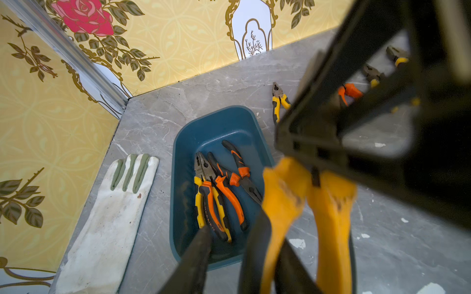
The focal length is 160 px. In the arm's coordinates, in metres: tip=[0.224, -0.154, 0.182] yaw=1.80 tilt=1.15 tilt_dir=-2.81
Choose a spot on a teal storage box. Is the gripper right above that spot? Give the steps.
Teal storage box: pixel (208, 127)
Going straight down, the gripper lands at: (265, 262)
Gap right in the picture ≈ -0.092 m
Gap up in the picture ≈ 0.222 m
Picture right, in the arm's axes = (cos(yaw), sin(yaw)) = (cos(1.80), sin(1.80)) = (-0.227, 0.974)
Picture up, in the arm's axes = (-sin(yaw), cos(yaw)) = (-0.974, -0.227)
Move = gap right × picture right + gap up × picture up = -0.092 × (-0.227, 0.974) + 0.222 × (-0.974, -0.227) = (-0.195, -0.140) m
New position = tip + move = (0.224, -0.154) + (-0.195, -0.140) = (0.029, -0.294) m
Distance to move = √((-0.195)² + (-0.140)²) = 0.240 m
Lined up (within 0.02 m)? 0.240 ≥ 0.02, so no
